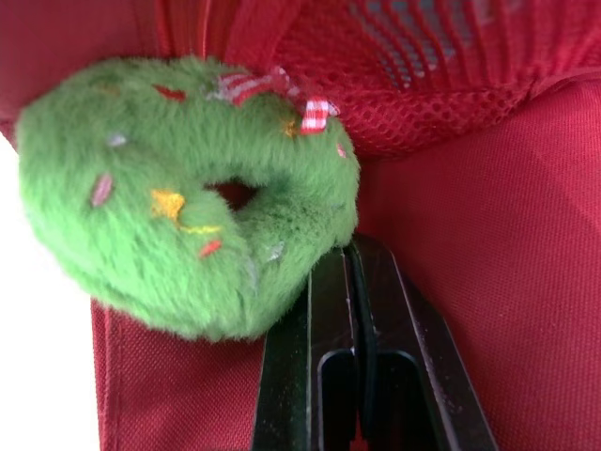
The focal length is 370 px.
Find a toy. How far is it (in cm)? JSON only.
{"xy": [126, 147], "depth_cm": 5.7}
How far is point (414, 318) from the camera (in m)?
0.063
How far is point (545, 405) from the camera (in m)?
0.063
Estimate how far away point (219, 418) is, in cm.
7.6
